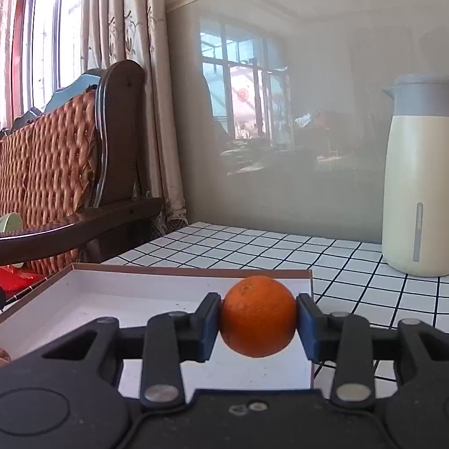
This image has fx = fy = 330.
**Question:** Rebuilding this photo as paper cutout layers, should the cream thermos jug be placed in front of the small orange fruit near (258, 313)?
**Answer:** no

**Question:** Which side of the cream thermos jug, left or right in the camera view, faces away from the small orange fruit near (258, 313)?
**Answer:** right

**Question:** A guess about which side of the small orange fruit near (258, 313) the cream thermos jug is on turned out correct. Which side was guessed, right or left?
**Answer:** right

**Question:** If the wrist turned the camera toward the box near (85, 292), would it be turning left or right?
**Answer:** left

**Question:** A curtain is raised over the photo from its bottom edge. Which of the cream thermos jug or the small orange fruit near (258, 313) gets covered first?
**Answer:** the small orange fruit

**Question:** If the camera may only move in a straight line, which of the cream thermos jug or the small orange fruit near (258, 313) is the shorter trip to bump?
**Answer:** the small orange fruit

